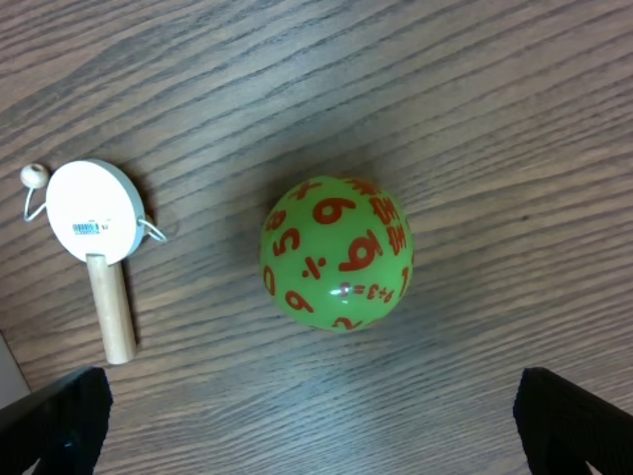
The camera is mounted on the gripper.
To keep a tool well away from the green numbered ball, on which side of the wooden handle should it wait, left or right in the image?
left
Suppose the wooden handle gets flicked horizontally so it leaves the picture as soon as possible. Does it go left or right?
left
